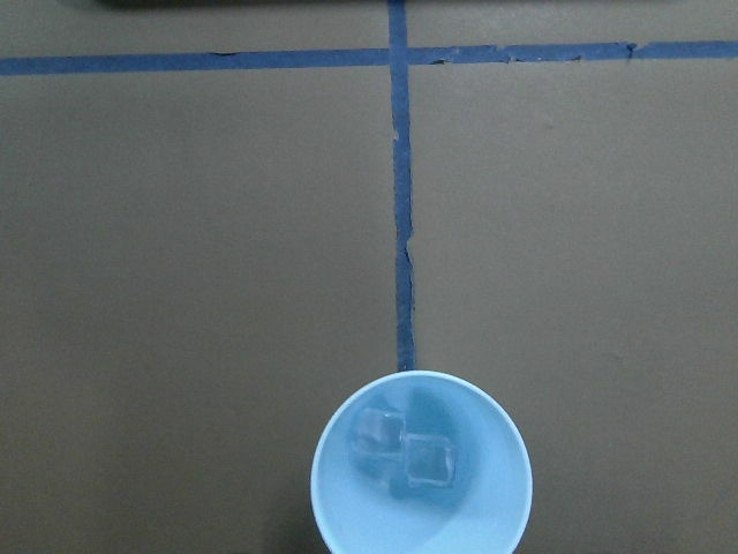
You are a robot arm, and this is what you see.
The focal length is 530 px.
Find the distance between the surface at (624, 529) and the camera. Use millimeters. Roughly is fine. 263
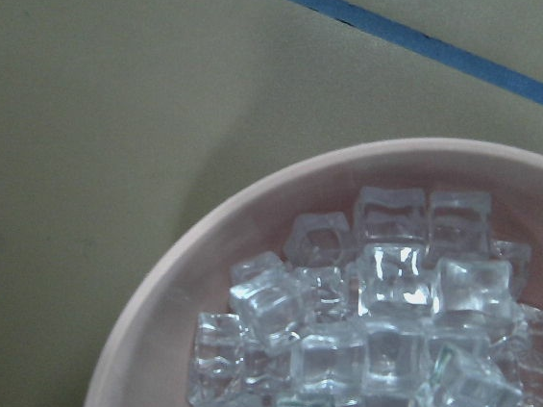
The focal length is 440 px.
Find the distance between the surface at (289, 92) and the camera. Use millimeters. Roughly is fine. 223
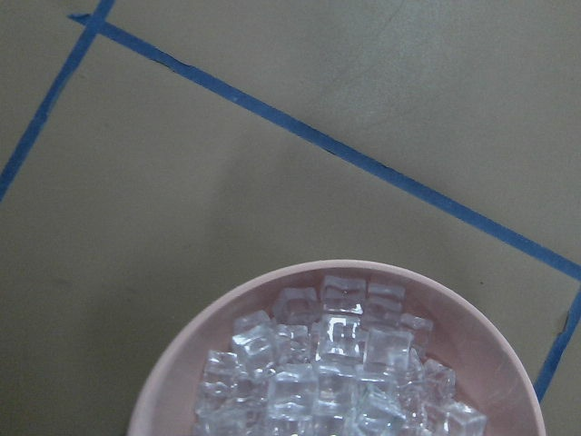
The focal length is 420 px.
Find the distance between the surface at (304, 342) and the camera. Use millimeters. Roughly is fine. 240
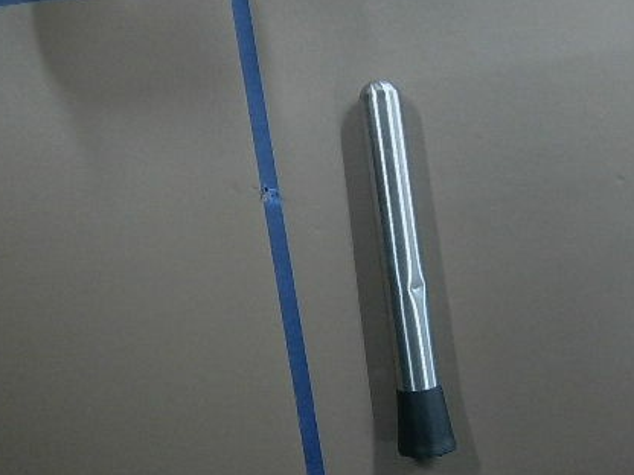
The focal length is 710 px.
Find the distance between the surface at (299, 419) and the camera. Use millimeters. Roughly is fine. 407
